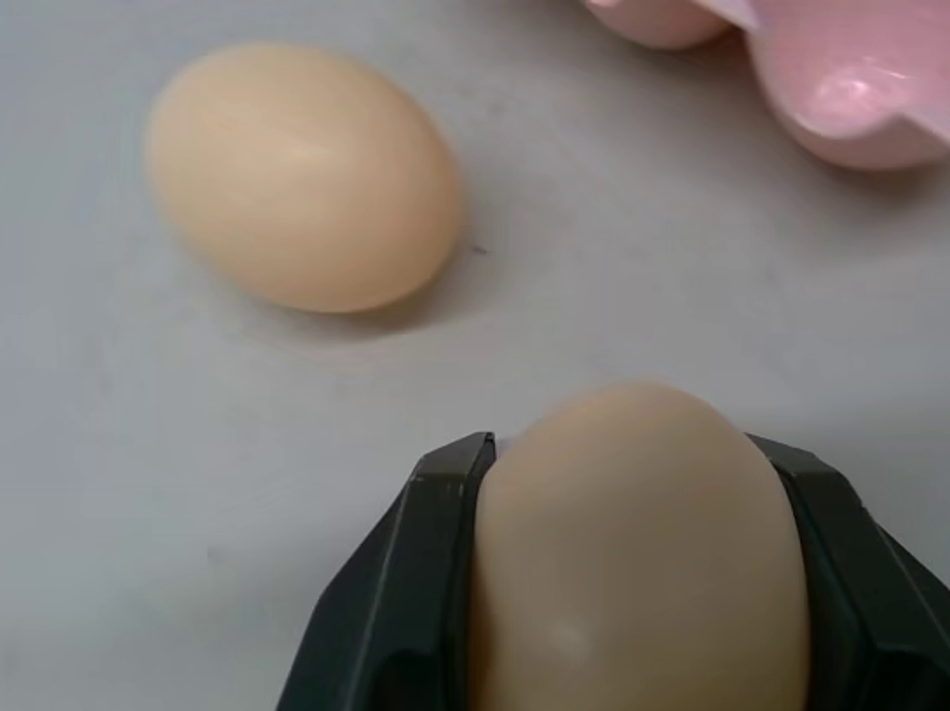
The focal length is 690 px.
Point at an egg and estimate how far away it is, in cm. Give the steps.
Position in the image: (640, 610)
Endpoints: (472, 603), (805, 593)
Apparent size = sqrt((805 - 472)**2 + (603 - 593)**2) = 333 px
Real size ~ 3.3 cm
Depth = focal length * real size / apparent size = 690 * 3.3 / 333 = 6.8 cm
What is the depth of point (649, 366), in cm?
10.3
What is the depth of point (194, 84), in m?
0.086
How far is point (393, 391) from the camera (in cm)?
10.5
